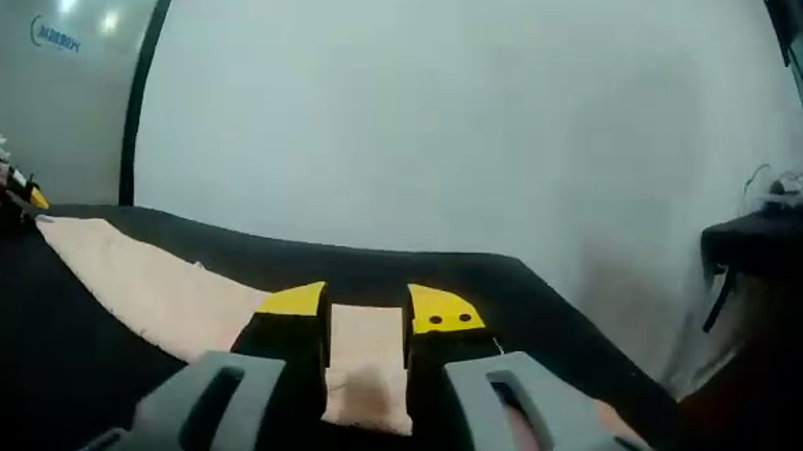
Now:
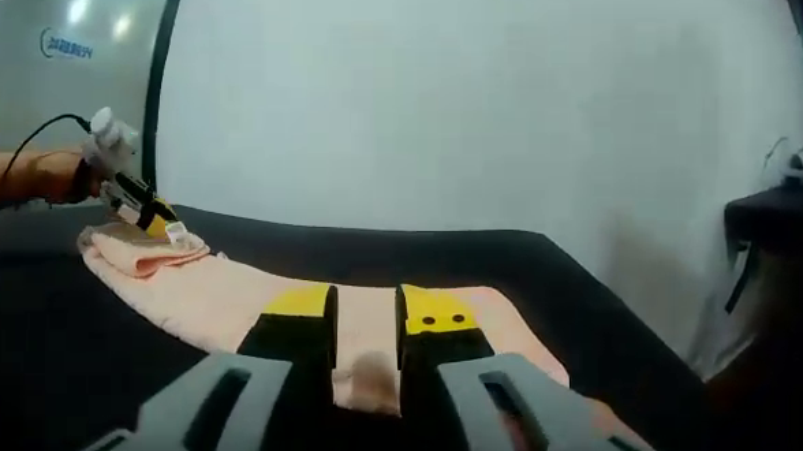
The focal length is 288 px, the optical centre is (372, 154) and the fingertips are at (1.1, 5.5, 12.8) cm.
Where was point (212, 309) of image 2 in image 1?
[191, 320]
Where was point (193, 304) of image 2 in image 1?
[171, 313]
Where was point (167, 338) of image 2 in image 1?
[147, 346]
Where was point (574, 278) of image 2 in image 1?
[552, 303]
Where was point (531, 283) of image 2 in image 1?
[507, 308]
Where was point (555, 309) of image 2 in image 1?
[530, 334]
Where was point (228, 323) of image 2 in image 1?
[208, 335]
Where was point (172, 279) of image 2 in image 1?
[150, 286]
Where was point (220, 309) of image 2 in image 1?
[199, 320]
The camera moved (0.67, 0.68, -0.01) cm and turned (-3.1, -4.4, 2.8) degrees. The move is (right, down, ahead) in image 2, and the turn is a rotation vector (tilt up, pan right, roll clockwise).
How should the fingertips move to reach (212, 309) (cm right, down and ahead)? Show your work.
Same point in image 1: (191, 320)
Lens distortion: too large to triangulate
Depth: about 19.3 cm
Right of the camera: about -13.7 cm
Down from the camera: about 13.3 cm
From the fingertips = (right, down, depth) - fingertips = (-13.7, 13.3, 19.3) - (1.1, 5.5, 12.8) = (-14.8, 7.8, 6.5) cm
If I closed now, would that point be between the fingertips? no
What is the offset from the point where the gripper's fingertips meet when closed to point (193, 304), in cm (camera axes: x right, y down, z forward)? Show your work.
Same point in image 1: (171, 313)
Lens distortion: too large to triangulate
Depth: about 19.6 cm
Right of the camera: about -16.0 cm
Down from the camera: about 13.4 cm
From the fingertips = (right, down, depth) - fingertips = (-16.0, 13.4, 19.6) - (1.1, 5.5, 12.8) = (-17.1, 7.9, 6.8) cm
If I closed now, would that point be between the fingertips? no
